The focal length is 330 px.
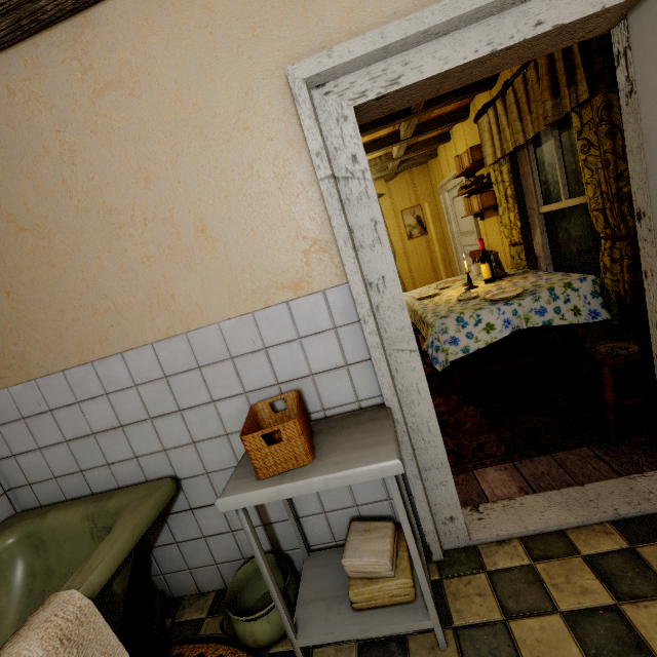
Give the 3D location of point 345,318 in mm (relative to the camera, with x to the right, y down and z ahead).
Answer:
(77, -44, 1486)

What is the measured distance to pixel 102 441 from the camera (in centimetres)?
174

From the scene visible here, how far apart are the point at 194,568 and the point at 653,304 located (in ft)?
8.98

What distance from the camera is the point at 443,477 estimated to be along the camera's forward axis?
161 cm

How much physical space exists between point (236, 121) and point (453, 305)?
7.65 ft

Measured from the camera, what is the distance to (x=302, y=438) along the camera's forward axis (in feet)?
4.00

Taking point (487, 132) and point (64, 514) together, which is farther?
point (487, 132)

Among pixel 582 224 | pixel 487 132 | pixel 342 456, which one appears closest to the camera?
pixel 342 456

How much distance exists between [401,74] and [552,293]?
80.7 inches

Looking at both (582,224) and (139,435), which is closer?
(139,435)

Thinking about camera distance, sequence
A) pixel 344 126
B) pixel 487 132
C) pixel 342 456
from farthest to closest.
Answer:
pixel 487 132
pixel 344 126
pixel 342 456

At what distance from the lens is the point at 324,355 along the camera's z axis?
1.53 metres

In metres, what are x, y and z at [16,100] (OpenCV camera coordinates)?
(-1.33, -0.98, 1.40)

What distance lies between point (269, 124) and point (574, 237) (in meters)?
2.96

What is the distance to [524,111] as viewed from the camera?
272 centimetres

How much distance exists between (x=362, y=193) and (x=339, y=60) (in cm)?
47

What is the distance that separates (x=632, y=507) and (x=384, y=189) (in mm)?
6482

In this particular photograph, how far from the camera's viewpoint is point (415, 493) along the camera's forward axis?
5.19ft

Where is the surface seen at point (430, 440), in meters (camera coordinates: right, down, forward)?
(0.49, 0.54, 1.57)

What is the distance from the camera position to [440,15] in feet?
3.82

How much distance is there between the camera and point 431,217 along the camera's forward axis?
6.89 meters

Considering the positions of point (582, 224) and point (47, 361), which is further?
point (582, 224)

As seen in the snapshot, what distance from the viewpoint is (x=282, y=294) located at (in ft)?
4.88
